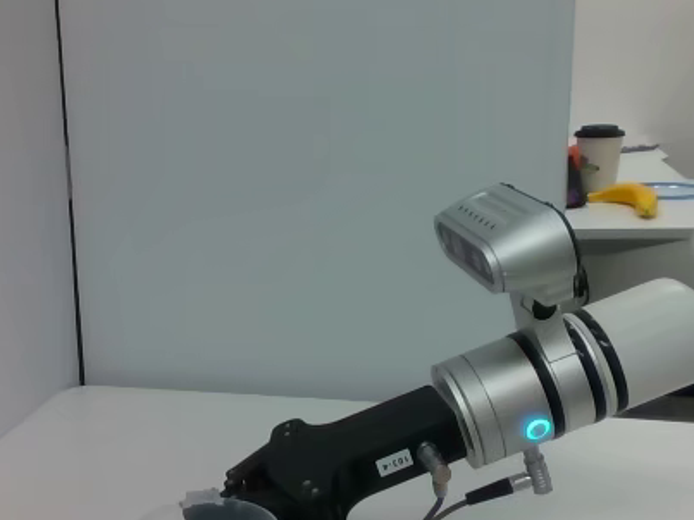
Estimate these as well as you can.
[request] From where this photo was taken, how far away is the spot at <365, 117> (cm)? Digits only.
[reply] 82.1
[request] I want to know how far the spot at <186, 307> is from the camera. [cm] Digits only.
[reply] 88.3
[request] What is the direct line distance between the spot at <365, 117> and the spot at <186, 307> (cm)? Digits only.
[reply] 22.2
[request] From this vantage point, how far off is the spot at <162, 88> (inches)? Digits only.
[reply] 33.1
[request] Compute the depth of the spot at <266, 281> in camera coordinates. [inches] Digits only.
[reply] 34.1
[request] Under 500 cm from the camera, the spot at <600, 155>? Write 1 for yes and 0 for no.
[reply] 1
